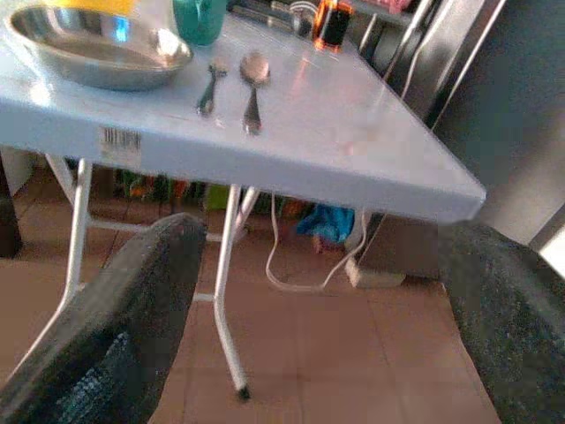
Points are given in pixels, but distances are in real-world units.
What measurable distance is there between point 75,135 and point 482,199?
410 millimetres

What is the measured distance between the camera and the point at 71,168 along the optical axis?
783mm

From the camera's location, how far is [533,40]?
835 mm

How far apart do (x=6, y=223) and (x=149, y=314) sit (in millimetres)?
1122

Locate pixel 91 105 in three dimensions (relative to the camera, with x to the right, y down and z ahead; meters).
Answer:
(-0.167, -0.088, 0.309)

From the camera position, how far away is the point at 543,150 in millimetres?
1029

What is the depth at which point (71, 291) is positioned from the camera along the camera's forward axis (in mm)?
829

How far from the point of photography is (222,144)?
1.067ft

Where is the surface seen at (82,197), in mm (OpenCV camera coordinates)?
(-446, -22, 790)

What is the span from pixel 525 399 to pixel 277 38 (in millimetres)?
760

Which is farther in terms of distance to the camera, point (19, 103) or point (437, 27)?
point (437, 27)

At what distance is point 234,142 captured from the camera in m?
0.333

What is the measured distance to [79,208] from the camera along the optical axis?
792 millimetres

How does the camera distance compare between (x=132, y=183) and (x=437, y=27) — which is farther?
(x=132, y=183)

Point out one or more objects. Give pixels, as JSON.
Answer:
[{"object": "white cable", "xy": [303, 289]}]

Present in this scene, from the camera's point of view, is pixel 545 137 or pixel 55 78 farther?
pixel 545 137

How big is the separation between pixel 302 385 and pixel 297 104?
0.774 metres

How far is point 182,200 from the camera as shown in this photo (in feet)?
4.155
